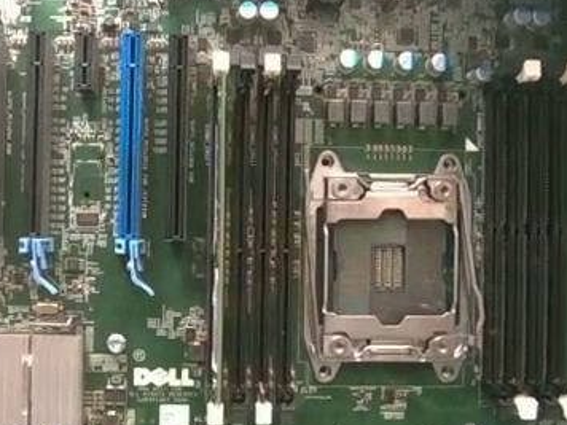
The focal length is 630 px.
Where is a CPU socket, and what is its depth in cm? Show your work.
Location: (386, 272)
Endpoints: (389, 174), (389, 362)
Apparent size = 362 − 174 = 188 px
Real size ≈ 8.4 cm
Depth = focal length × real size / apparent size = 630 × 8.4 / 188 = 28.1 cm
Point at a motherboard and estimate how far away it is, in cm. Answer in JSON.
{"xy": [223, 198], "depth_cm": 27.4}
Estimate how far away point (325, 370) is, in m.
0.282
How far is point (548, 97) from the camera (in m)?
0.284
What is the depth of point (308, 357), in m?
0.280
